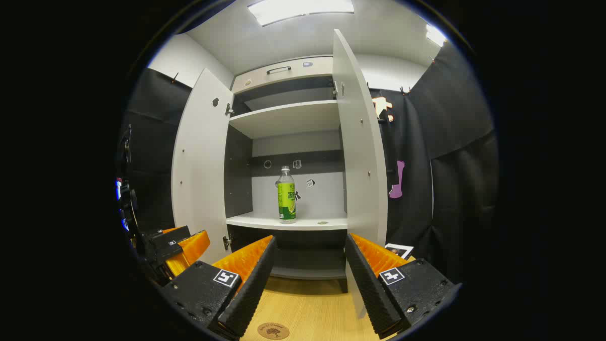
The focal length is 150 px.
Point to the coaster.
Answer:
[273,331]

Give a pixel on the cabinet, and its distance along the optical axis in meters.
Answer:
(286, 72), 0.575 meters

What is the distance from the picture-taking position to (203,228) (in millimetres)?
435

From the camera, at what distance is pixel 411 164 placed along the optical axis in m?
0.828

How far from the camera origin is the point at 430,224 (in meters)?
0.721

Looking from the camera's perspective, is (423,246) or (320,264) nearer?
(320,264)

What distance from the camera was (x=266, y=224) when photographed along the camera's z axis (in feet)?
1.639

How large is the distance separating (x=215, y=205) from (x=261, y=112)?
1.544 ft

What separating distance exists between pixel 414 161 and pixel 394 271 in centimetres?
105.1

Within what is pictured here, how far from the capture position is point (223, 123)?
1.915 feet

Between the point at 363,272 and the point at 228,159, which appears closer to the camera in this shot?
the point at 363,272

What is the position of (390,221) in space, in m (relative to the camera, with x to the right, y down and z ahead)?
(0.570, 0.362, 0.811)

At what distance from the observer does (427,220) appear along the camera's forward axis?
2.419 ft

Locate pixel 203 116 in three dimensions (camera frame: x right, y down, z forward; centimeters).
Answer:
(-38.7, -25.1, 45.2)

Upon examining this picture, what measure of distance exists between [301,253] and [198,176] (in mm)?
574

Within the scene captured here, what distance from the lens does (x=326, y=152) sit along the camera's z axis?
789mm

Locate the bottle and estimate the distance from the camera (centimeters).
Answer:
[286, 195], 55.7 centimeters

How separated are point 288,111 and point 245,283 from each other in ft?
2.033

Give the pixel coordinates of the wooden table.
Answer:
(311,313)

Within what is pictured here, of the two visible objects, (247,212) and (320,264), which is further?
(247,212)

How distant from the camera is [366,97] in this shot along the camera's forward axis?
0.203 meters
